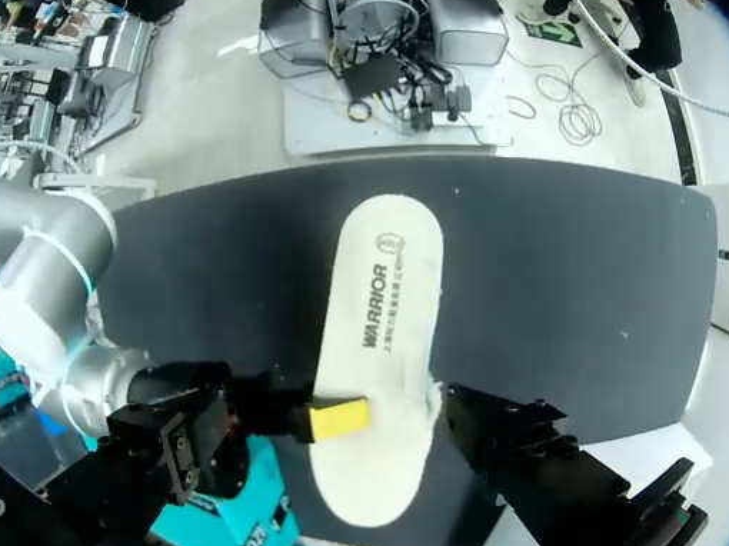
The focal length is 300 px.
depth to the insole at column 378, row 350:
0.185 meters
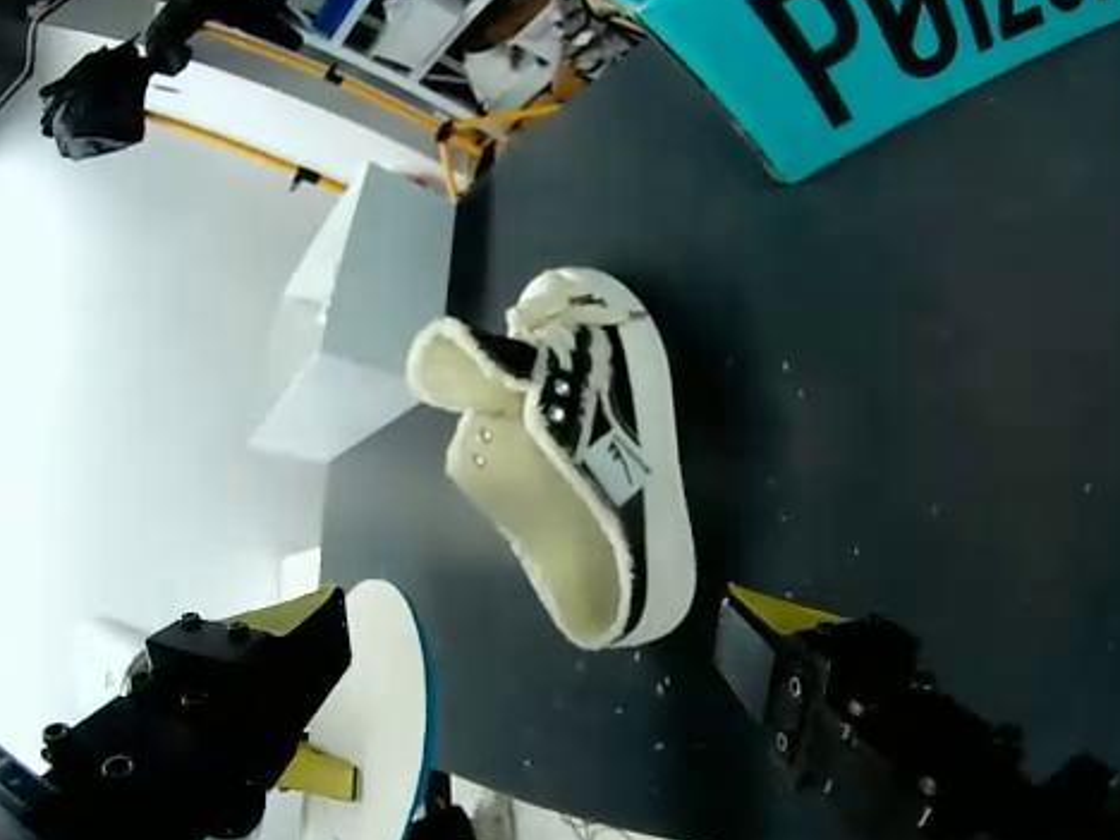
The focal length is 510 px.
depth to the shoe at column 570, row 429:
0.254 meters
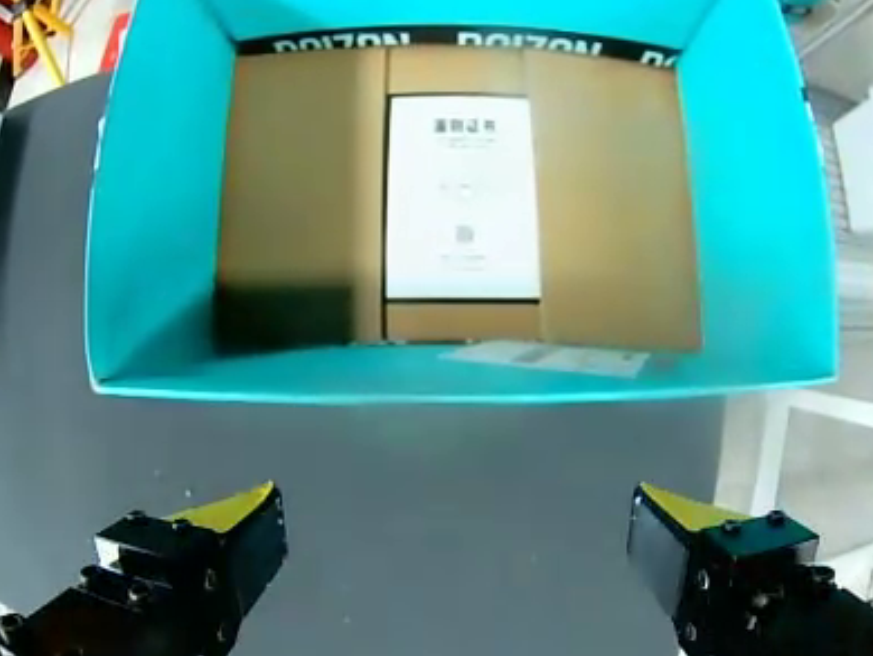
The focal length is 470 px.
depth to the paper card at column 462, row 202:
0.348 meters
